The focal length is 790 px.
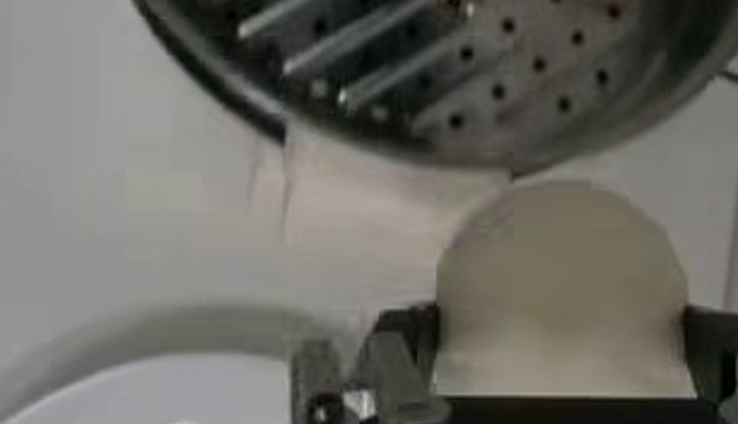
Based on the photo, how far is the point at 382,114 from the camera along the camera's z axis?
357 millimetres

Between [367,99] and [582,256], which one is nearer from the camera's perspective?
[582,256]

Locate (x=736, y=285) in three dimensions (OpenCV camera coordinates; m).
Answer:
(0.256, 0.053, 0.522)

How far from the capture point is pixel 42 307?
18.65 inches

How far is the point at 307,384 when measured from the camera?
0.17 meters

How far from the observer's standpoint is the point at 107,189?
47.9 centimetres

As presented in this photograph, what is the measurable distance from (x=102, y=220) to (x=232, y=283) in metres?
0.08

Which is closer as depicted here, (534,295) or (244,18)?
(534,295)

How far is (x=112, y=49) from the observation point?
0.48m

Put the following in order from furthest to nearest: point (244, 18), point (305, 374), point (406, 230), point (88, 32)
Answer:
point (88, 32) > point (244, 18) > point (406, 230) > point (305, 374)

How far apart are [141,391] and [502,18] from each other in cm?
27.5

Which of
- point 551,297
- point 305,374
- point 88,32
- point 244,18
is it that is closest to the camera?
point 305,374

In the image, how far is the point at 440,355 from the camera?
221 mm

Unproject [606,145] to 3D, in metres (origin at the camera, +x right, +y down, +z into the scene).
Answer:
(0.088, -0.024, 0.283)

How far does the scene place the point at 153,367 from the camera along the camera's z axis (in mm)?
456

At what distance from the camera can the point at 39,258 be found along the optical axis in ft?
1.55

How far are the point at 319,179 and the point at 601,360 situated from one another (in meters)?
0.13

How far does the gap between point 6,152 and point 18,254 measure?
0.182 ft

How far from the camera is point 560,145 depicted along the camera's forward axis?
286 mm

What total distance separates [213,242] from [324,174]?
7.97 inches

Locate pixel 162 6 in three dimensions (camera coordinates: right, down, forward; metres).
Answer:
(-0.068, -0.070, 0.277)
